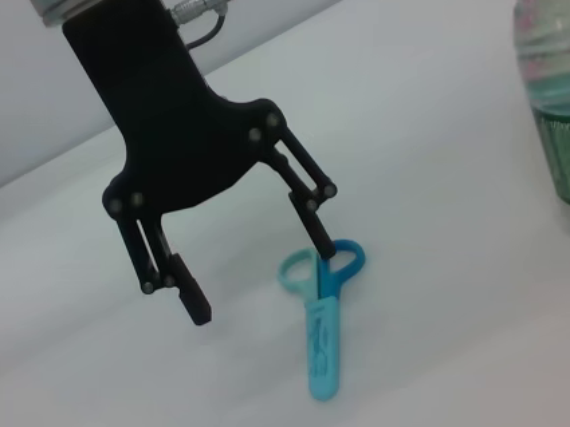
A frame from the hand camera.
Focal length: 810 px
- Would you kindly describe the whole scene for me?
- A black two-fingered robot gripper reaches in from the upper left over a plain white surface. Below it lies a pair of small scissors in shades of blue, with the blades covered by a light blue sheath. At the right edge, part of a clear container with something green in its lower part is visible.
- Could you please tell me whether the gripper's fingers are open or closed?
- The gripper's two fingers are open, with a gap between them.
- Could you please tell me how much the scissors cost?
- I'm sorry, but I can't tell the price of the scissors from this photo.
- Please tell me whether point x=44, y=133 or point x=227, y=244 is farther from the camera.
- Point x=44, y=133 is deeper.
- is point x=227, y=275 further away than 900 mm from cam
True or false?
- false
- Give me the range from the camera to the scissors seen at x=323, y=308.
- Approximately 444 mm.
